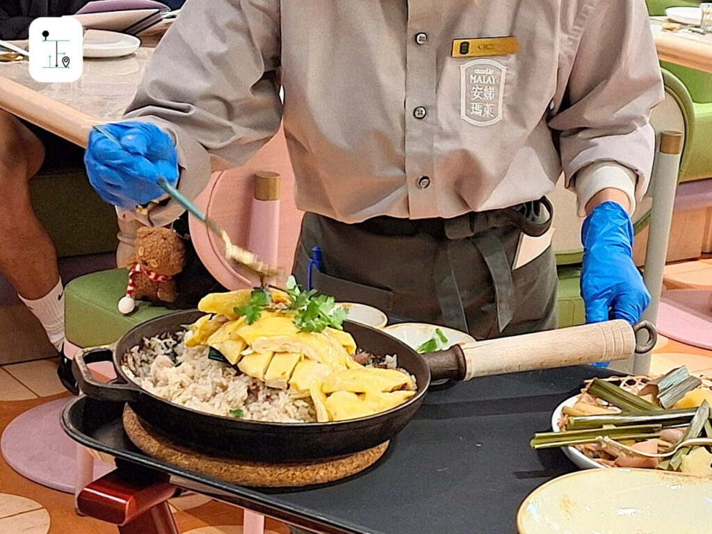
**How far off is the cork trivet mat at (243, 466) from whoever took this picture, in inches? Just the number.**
51.4

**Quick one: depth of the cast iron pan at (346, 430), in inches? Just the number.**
51.2

